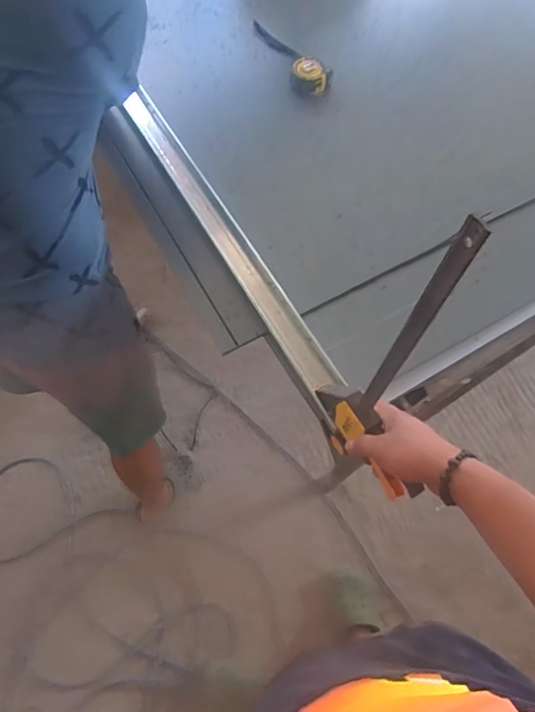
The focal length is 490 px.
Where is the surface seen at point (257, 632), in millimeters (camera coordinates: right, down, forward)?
(-29, 762, 1347)

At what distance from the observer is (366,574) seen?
1392 mm

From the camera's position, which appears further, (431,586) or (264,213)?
(431,586)

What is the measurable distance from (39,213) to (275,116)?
475mm

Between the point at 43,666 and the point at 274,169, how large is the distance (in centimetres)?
136.2

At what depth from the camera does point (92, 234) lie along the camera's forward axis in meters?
0.729

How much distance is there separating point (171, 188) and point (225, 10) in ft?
1.582

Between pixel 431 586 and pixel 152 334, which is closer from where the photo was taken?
pixel 431 586

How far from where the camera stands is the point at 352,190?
0.803 m

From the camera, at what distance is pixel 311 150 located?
0.850m

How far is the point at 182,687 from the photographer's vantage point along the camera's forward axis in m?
1.286

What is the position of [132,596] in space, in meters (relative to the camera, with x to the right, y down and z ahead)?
(-0.380, 0.679, 1.381)

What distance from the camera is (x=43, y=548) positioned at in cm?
143.0

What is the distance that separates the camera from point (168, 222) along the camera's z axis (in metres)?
0.777

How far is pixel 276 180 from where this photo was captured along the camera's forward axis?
82.7 cm

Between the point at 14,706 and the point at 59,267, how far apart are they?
1197 millimetres

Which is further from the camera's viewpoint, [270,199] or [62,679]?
[62,679]

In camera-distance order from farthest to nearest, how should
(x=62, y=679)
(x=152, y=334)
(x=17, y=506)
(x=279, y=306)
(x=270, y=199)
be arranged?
(x=152, y=334) → (x=17, y=506) → (x=62, y=679) → (x=270, y=199) → (x=279, y=306)

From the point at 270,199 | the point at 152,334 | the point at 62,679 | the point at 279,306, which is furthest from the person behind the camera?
the point at 152,334

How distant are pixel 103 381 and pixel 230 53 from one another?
68.2 cm

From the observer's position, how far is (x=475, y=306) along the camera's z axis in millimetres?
709

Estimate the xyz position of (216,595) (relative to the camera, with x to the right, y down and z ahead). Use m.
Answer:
(-0.146, 0.683, 1.395)

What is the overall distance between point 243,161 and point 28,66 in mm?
369
